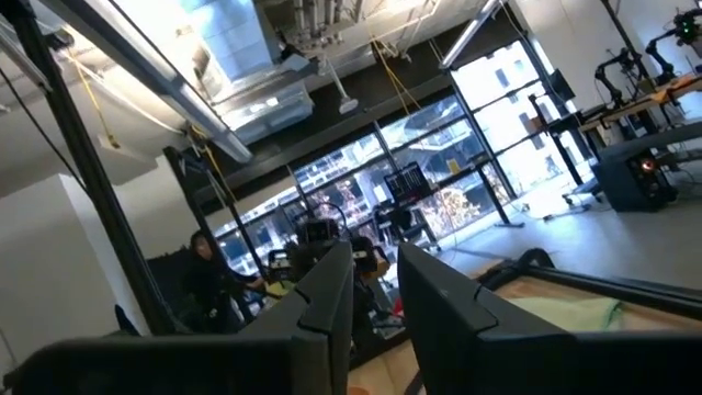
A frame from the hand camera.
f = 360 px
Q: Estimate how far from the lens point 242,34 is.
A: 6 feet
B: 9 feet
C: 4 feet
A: B
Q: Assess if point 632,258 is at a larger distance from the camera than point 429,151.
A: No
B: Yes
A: A
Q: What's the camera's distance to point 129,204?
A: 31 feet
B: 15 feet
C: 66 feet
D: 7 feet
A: B
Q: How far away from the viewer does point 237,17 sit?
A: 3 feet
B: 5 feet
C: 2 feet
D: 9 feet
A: D
